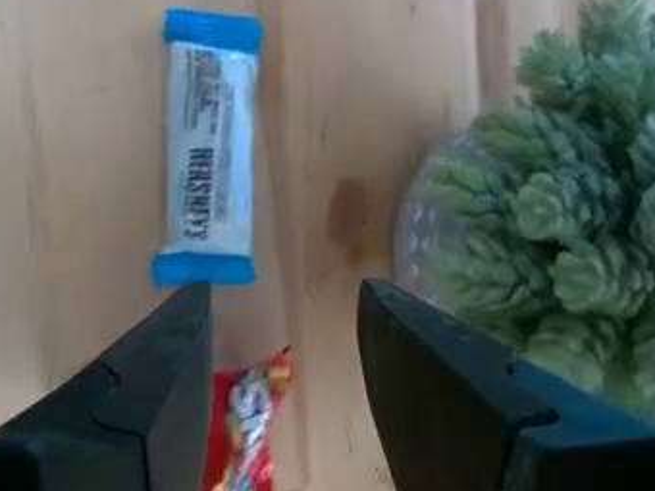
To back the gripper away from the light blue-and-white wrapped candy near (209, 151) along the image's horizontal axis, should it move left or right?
right

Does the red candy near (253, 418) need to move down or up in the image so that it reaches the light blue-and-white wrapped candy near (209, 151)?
up

